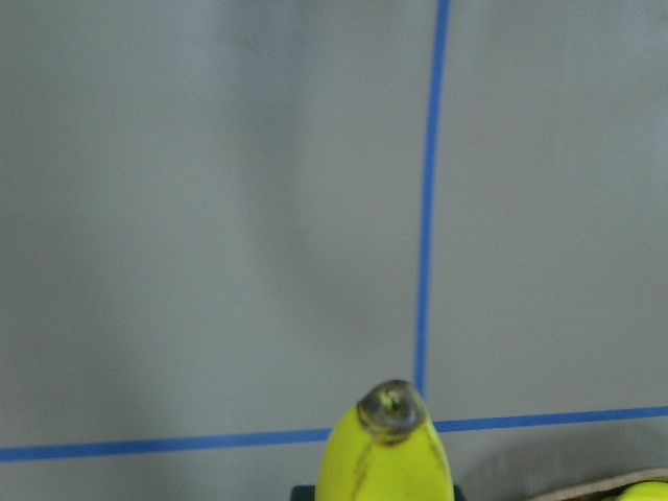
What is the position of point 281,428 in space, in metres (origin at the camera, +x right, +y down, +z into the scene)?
(-0.041, 0.140, 0.376)

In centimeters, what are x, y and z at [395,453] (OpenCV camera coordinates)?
(1.5, 5.0, 11.8)

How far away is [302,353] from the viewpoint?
1.228ft

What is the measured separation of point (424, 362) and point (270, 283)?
14.5 centimetres

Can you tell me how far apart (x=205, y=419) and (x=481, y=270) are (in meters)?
0.25

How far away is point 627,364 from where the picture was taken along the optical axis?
0.45m

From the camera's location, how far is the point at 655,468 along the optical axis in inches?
18.44

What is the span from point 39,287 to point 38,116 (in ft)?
0.37

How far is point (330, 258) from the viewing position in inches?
14.65

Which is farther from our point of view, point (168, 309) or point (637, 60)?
point (637, 60)

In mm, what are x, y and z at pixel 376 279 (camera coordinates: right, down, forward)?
(33, 24, 383)

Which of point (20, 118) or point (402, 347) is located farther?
point (402, 347)

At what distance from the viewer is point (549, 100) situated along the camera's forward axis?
1.326 ft

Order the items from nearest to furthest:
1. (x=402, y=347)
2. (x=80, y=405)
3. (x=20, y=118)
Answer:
(x=20, y=118)
(x=80, y=405)
(x=402, y=347)

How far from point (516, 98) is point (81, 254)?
0.35 metres

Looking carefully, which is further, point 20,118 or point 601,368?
point 601,368

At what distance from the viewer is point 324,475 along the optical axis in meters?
0.13

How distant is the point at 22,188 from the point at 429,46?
1.014ft

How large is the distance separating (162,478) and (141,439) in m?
0.03

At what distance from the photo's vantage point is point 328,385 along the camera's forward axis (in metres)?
0.38

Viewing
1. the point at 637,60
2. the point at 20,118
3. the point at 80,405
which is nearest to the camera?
the point at 20,118

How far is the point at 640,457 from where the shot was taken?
463mm

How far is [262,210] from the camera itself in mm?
356
